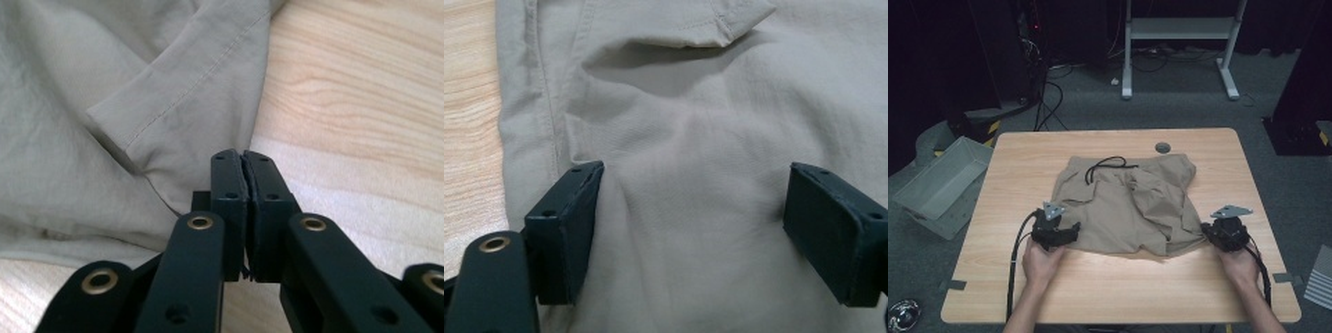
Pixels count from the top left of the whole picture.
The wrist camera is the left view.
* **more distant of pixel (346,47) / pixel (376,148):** pixel (346,47)
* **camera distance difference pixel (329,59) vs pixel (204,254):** 9.3 cm
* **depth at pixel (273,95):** 14.2 cm
